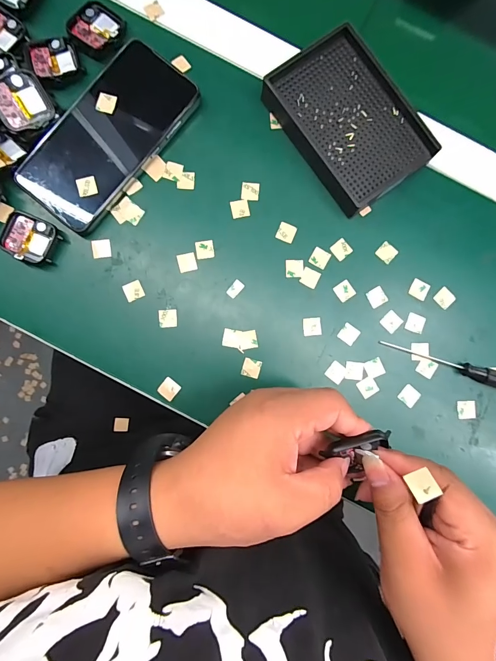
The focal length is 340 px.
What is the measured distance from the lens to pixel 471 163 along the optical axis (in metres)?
0.312

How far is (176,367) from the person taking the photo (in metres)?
0.296

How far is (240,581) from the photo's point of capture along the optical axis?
21.2 cm

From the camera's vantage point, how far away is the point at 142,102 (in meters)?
0.290

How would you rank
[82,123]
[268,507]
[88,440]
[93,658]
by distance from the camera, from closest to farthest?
[93,658] → [268,507] → [82,123] → [88,440]

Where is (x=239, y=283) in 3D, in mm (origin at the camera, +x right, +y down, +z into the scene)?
(-8, -42, 300)

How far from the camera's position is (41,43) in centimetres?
29.6

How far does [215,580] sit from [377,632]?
11.3 cm

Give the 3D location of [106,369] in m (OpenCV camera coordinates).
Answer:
(-0.122, 0.034, 0.292)

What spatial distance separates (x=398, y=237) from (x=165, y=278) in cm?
21.1

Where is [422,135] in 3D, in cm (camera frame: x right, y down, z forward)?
(15.0, -16.7, 29.1)

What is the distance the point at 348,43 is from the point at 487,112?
0.597 ft

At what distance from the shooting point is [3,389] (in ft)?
3.256

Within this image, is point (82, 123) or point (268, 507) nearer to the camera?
point (268, 507)

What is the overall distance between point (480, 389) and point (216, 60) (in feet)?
1.243

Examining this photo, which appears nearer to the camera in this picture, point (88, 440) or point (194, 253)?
point (194, 253)

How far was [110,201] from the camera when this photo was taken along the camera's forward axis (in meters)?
0.295

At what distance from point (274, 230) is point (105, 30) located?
0.755ft

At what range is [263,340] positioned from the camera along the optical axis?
0.298 meters

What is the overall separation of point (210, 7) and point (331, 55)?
0.406 ft

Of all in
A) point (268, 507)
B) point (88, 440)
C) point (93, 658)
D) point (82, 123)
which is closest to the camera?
point (93, 658)

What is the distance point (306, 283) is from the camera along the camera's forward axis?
300 mm
